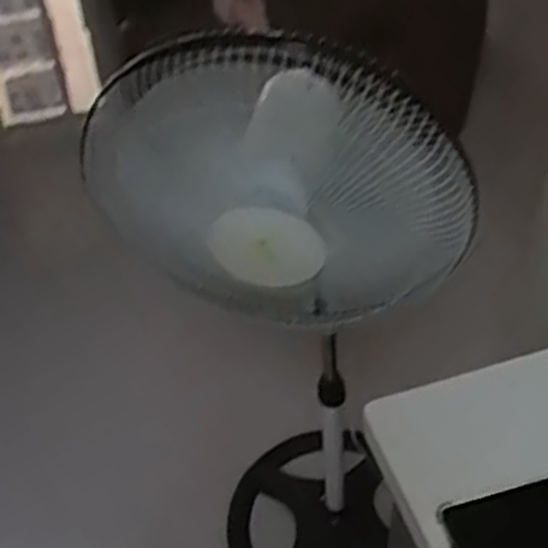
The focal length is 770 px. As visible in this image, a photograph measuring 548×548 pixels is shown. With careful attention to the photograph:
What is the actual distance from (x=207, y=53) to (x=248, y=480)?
107.9cm

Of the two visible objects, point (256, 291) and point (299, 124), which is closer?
point (256, 291)

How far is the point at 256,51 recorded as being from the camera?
0.70m

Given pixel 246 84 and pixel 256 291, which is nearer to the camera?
pixel 246 84

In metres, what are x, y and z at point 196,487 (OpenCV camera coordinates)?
(-0.096, 0.263, 0.945)

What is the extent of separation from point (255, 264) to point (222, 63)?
0.21 m

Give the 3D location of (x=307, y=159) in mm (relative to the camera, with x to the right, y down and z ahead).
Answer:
(41, -140, 952)

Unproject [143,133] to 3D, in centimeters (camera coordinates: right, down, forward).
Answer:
(-12.1, -12.9, 72.7)

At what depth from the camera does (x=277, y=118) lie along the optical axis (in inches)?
35.98

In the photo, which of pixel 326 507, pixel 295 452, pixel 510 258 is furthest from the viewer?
pixel 295 452

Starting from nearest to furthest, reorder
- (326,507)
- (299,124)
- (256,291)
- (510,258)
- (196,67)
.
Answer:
(196,67)
(256,291)
(299,124)
(510,258)
(326,507)

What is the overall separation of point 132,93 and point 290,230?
0.669 ft

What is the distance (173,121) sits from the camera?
72.2 cm

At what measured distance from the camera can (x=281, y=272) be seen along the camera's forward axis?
0.84 metres

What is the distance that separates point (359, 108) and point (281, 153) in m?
0.18

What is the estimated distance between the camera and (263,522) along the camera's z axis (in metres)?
1.49

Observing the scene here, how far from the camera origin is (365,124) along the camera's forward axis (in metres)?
1.03

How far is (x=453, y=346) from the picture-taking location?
1.42 m

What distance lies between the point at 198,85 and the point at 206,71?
0.048 feet

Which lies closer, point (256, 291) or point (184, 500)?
point (256, 291)

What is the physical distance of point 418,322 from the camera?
4.555ft

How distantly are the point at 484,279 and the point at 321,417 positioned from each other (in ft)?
1.25

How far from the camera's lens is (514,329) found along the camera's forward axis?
1.38 m
